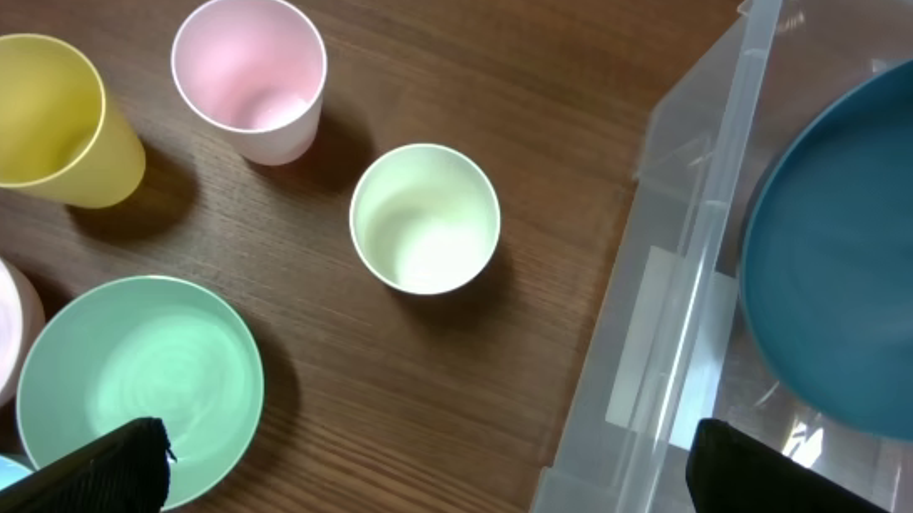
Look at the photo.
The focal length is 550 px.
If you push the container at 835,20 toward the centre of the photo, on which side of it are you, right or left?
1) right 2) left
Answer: 1
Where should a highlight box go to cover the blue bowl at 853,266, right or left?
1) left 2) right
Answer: 2
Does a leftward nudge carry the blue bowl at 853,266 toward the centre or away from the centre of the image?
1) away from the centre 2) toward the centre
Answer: 2
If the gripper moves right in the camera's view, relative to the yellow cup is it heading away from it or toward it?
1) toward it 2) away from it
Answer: 2
